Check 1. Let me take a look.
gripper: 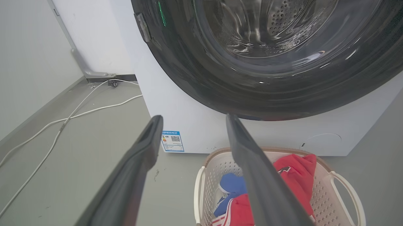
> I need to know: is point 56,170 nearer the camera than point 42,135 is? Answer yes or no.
yes
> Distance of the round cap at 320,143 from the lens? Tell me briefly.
Roughly 46.7 cm.
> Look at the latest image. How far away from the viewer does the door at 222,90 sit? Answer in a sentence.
That's 33.4 cm.
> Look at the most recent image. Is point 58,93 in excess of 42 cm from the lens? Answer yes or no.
yes
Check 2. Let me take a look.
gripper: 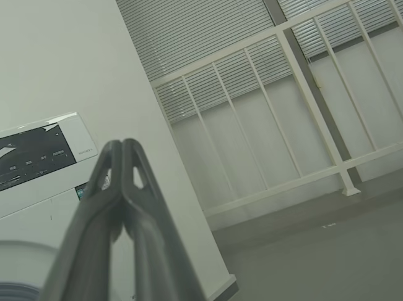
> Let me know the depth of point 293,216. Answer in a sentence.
I'd estimate 203.4 cm.
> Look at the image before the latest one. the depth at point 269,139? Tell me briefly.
Looks like 47.2 cm.
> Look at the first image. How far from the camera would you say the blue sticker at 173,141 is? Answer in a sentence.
The blue sticker at 173,141 sits about 52.4 cm away.
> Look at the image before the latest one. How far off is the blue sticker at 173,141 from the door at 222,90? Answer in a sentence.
It comes to 27.5 cm.
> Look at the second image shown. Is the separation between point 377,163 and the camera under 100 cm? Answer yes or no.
no
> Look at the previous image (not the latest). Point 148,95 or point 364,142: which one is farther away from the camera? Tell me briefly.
Point 364,142.
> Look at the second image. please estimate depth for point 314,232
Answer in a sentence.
Its depth is about 175.0 cm.
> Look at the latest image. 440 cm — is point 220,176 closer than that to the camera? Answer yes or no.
yes
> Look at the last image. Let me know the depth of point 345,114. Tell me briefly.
Approximately 204.0 cm.
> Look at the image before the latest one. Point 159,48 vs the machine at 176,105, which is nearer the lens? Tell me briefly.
Point 159,48, it seems.
